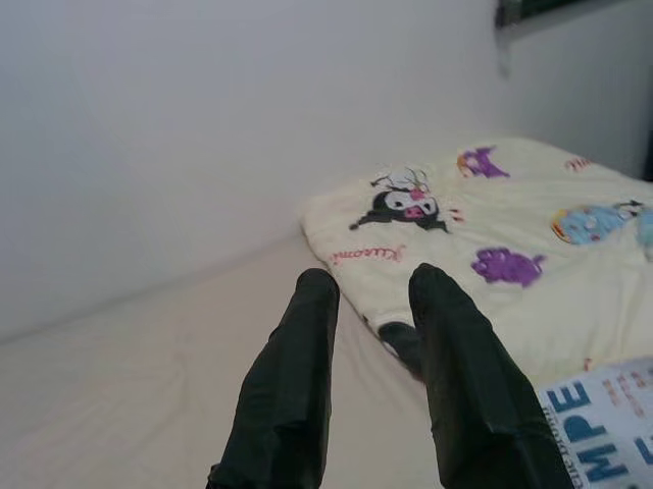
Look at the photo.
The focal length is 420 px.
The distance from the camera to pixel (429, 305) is 3.5 inches.
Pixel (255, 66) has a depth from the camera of 32.4 inches.
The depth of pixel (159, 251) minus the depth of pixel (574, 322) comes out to 15.8 inches.
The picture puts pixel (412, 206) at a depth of 36.1 inches.
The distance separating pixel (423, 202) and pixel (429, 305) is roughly 34.0 inches.
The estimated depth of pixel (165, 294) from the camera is 36.2 inches.
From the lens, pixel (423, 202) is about 36.4 inches away.
